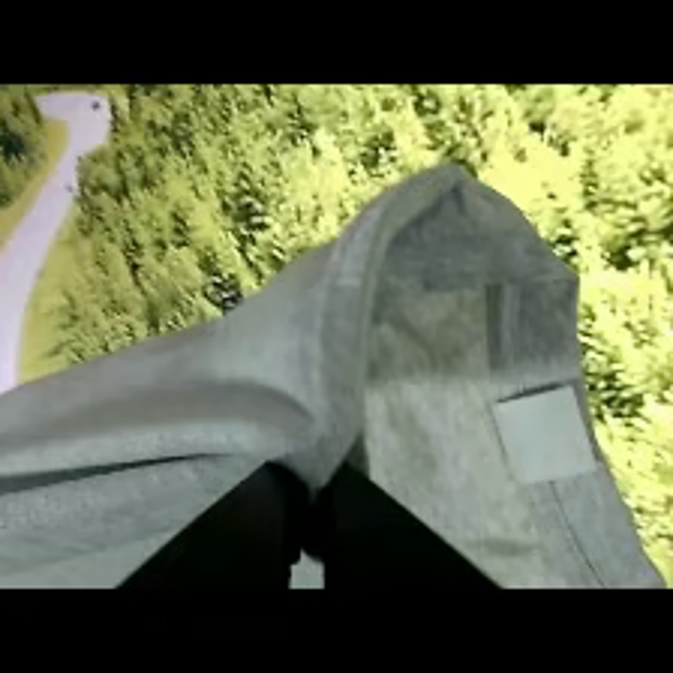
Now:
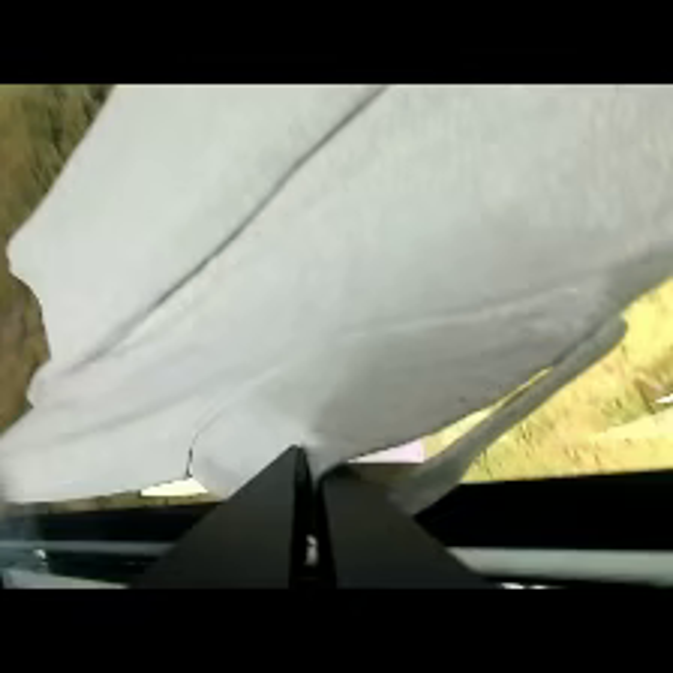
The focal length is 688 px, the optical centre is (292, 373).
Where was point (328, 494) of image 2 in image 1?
on the gripper
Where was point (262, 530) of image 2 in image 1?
on the gripper
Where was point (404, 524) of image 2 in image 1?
on the gripper
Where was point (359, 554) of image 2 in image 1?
on the gripper
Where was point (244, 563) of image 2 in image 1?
on the gripper
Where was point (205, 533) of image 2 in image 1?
on the gripper
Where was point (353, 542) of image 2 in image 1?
on the gripper
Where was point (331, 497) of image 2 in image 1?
on the gripper
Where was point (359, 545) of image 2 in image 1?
on the gripper
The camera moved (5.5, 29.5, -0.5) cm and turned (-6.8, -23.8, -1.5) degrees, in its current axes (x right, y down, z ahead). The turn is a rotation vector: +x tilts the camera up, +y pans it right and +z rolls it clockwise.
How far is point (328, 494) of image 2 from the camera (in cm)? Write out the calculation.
Match in image 1: it moves with the camera, so can't triangulate
Estimated depth: about 13.5 cm
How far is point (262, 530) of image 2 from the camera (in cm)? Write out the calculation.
Match in image 1: it moves with the camera, so can't triangulate
Estimated depth: about 11.7 cm
